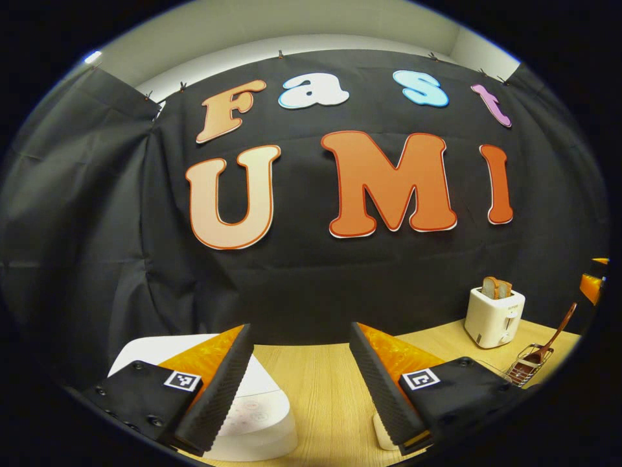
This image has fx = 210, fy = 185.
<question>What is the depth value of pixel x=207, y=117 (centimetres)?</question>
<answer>59.3 cm</answer>
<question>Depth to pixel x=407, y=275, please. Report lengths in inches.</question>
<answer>19.8 in</answer>
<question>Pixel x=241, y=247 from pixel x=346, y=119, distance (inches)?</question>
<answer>19.4 in</answer>
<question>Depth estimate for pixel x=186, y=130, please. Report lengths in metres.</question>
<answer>0.614 m</answer>
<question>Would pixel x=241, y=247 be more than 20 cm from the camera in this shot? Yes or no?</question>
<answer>Yes</answer>
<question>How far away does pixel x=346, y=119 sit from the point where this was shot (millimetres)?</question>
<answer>489 mm</answer>
